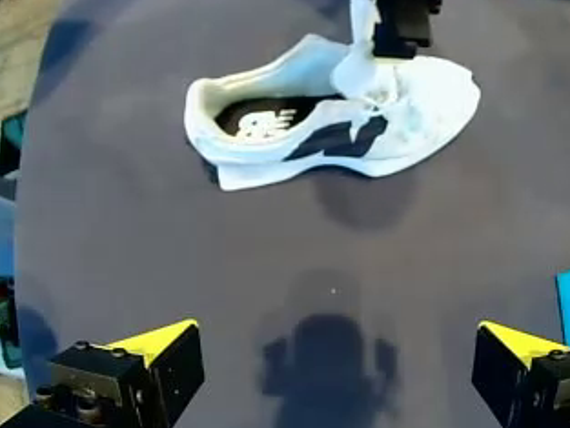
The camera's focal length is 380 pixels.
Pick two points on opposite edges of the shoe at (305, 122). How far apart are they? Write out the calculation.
Actual size ~ 24.3 cm
Edges: (216, 171), (428, 57)
Size in pixels = sqrt((428 - 216)**2 + (171 - 57)**2) = 241 px
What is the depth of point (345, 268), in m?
0.368
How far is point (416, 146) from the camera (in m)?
0.371
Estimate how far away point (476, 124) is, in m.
0.414
